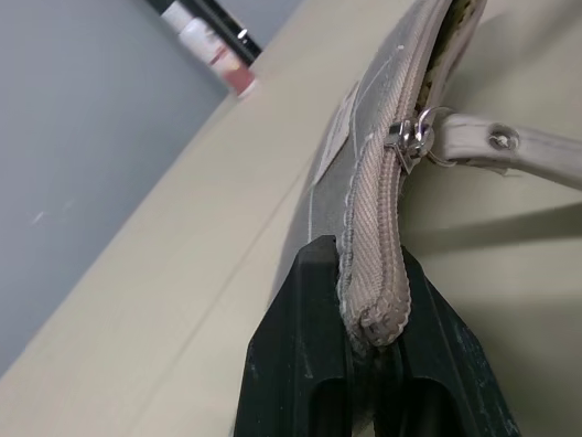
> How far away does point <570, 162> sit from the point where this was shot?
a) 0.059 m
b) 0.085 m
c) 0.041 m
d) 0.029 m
b
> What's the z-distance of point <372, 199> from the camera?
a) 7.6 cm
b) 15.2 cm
a
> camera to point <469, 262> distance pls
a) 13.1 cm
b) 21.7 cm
a
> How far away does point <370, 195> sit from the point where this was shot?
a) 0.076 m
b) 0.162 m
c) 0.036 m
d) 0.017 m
a
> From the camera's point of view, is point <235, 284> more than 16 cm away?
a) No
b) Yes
b
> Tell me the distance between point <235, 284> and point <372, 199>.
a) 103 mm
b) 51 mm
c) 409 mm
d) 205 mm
d
